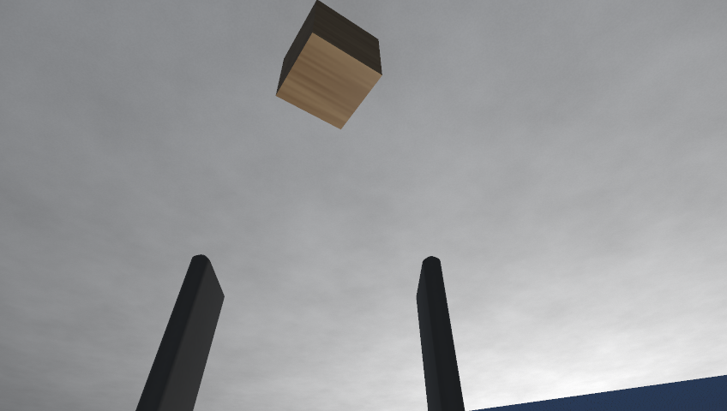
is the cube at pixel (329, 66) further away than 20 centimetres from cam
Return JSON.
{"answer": false}

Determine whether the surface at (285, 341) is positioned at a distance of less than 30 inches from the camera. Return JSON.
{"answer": true}

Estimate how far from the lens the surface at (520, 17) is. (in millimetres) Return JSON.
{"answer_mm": 184}

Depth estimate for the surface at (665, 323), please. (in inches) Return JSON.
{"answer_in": 15.9}

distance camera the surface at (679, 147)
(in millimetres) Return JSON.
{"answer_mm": 242}

